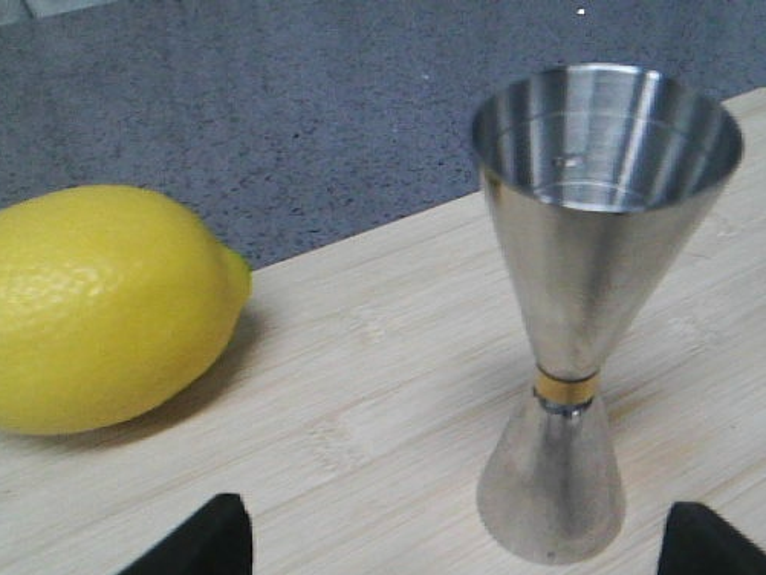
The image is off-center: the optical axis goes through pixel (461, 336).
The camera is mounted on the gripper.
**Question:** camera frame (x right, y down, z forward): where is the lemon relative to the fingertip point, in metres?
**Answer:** (-0.090, -0.043, 0.078)

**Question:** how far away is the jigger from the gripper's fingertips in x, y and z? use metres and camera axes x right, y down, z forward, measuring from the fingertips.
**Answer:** (0.028, -0.067, 0.031)

